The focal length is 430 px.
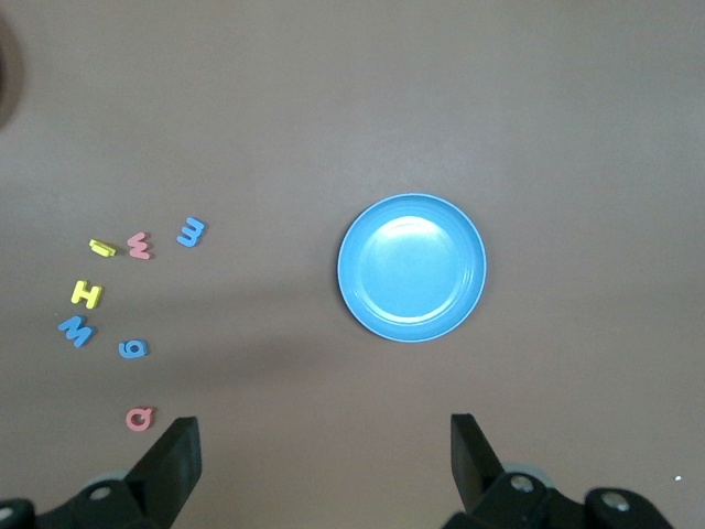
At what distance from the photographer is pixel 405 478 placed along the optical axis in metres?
0.62

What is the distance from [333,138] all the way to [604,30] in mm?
391

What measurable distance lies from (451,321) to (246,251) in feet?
0.96

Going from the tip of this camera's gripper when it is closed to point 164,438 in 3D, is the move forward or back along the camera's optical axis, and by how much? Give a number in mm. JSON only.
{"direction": "back", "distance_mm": 32}

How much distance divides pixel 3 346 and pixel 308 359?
1.343ft

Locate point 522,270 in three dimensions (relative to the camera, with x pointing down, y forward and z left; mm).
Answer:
(6, 595, -234)

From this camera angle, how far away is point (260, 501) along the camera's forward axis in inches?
23.97

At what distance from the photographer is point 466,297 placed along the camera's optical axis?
1.902 ft

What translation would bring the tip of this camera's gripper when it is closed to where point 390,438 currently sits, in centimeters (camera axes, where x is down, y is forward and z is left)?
(18.7, 44.6, -6.2)

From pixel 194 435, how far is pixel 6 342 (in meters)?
0.59

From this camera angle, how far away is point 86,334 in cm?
56.5

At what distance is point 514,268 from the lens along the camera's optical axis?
1.948ft

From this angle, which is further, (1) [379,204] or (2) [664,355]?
(2) [664,355]

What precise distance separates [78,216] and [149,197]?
96 millimetres

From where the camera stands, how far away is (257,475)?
1.984 feet

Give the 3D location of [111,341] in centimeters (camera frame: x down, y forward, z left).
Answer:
(10.2, 57.4, 33.0)

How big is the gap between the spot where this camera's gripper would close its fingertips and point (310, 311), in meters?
0.42

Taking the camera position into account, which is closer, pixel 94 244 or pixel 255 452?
pixel 94 244

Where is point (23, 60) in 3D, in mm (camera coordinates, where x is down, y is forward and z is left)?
(-259, 531, 416)

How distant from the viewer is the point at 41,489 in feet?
1.93

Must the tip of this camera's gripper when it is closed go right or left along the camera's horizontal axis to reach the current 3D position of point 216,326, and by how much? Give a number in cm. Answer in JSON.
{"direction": "left", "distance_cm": 17.8}

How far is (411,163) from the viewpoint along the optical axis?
57.2 centimetres

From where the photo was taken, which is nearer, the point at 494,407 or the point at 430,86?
the point at 430,86

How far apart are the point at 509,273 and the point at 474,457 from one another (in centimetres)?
51.0

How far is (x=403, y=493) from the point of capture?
24.40 inches
